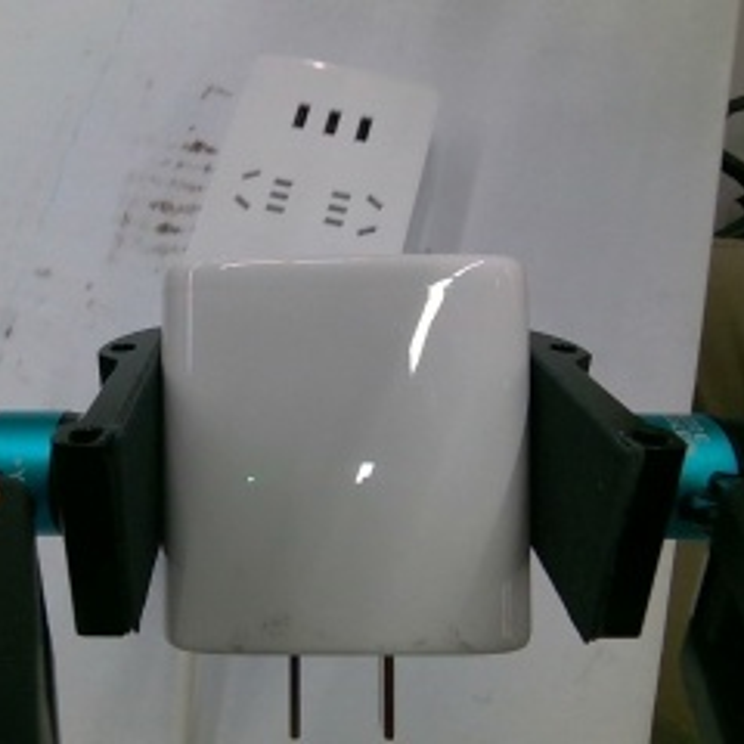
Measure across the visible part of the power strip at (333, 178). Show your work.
Physical size ≈ 8.5 cm
Edge pixels: (221, 152), (414, 197)
Size in the image = √((414 − 221)² + (197 − 152)²) = 198 px
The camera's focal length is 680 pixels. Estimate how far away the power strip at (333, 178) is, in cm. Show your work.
Distance = focal length × physical size ÷ size in the image = 680 × 8.5 ÷ 198 = 29.2 cm
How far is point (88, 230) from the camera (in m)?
0.317
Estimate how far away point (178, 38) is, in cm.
35.0
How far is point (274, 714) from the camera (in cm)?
25.2
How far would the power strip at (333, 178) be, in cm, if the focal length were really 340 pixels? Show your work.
Distance = focal length × physical size ÷ size in the image = 340 × 8.5 ÷ 198 = 14.6 cm
